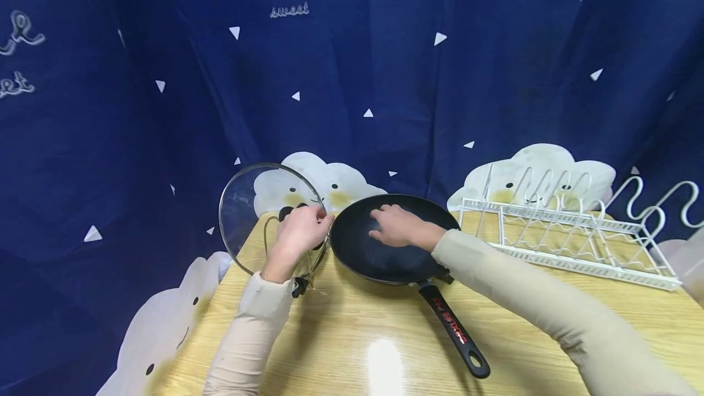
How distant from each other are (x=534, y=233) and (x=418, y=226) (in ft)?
1.469

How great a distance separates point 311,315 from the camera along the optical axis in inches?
21.98

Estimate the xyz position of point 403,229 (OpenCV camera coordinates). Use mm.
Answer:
(87, 57, 419)

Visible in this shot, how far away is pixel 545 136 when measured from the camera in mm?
608

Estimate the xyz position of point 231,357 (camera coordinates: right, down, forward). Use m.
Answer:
(-0.151, 0.229, 0.339)

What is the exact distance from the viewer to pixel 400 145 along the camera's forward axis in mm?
674

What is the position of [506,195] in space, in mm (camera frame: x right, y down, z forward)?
(437, -6, 732)

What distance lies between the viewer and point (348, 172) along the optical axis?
0.753 m

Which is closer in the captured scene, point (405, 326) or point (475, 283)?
point (475, 283)

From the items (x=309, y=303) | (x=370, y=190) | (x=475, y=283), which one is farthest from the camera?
(x=370, y=190)

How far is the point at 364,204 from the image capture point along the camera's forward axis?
0.748 meters

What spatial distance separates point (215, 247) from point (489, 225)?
72.0 cm

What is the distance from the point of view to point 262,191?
81.7 cm

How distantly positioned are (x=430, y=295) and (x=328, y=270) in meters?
0.266

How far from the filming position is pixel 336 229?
2.386 feet

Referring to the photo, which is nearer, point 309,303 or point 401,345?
point 401,345

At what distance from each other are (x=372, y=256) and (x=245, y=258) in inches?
14.17

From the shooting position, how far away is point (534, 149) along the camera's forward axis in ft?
2.088

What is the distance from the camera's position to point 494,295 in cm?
33.9

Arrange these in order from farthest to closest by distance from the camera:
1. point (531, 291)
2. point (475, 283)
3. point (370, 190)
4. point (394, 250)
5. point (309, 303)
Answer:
1. point (370, 190)
2. point (394, 250)
3. point (309, 303)
4. point (475, 283)
5. point (531, 291)

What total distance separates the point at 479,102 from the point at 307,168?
45.7cm

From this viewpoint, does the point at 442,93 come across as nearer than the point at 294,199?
Yes

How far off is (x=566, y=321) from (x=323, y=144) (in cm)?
59.8
